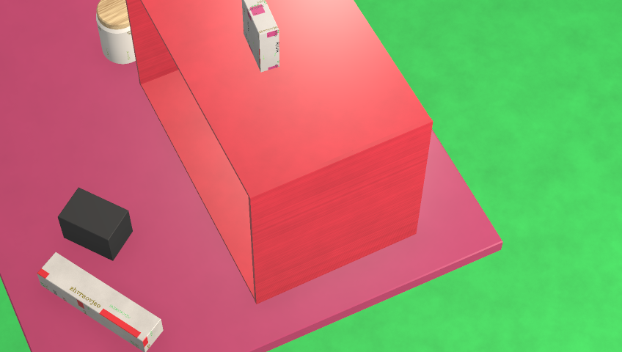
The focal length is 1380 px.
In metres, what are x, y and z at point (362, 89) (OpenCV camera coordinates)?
(0.073, -0.122, 1.945)

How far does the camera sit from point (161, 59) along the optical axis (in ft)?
7.555

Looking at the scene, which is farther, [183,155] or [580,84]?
[580,84]

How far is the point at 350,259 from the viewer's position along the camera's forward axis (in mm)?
2154

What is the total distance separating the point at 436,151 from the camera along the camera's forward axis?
7.459 ft

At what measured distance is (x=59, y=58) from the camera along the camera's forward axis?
236.6 cm

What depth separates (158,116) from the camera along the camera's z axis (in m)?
2.298

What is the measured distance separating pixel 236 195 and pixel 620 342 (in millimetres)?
977

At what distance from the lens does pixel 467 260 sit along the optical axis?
2184mm

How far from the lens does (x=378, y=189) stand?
6.581 feet

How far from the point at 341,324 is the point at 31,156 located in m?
0.815

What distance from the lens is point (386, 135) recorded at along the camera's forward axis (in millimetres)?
1905

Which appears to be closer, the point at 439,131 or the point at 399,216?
the point at 399,216

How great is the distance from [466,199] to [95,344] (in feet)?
2.071

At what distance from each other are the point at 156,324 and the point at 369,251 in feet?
1.159

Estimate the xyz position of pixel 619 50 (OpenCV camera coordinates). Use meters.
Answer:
(0.706, -0.286, 3.158)

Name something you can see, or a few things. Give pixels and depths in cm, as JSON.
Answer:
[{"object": "jar", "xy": [115, 31], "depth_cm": 228.0}]

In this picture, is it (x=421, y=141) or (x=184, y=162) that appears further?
(x=184, y=162)
